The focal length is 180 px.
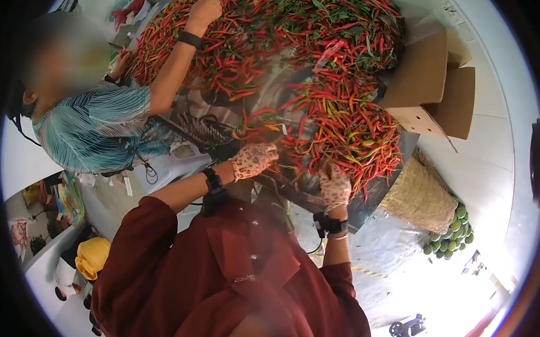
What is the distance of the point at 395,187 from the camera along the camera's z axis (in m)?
1.11

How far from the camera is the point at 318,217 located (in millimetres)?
445

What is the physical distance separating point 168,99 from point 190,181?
198 mm

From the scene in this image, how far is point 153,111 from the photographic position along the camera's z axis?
338mm

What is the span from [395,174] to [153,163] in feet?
3.62

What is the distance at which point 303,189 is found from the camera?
1.801 feet

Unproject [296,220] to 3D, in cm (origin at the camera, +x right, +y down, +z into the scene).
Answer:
(20.9, 40.6, 134.5)

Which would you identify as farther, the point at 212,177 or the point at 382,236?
the point at 382,236

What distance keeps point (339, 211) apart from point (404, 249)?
6.400 ft

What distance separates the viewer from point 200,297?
0.13 meters

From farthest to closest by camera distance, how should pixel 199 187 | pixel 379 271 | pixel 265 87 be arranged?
pixel 379 271 → pixel 265 87 → pixel 199 187

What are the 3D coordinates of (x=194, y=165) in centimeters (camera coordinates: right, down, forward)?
(-42.6, -1.3, 94.4)

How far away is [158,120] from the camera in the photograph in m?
0.53

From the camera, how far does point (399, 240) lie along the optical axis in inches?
56.41

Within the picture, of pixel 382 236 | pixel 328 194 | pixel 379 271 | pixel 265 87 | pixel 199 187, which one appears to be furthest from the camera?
pixel 379 271

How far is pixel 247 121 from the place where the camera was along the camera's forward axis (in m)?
0.49

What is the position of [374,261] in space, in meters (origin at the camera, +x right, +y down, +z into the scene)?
(1.151, 1.053, 1.527)

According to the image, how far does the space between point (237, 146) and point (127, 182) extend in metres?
1.51

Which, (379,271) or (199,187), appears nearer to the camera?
(199,187)

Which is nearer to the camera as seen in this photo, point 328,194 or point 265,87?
point 328,194

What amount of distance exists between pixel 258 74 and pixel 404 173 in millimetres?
1278

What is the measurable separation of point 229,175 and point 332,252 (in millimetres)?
326

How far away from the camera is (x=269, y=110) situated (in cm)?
48.0
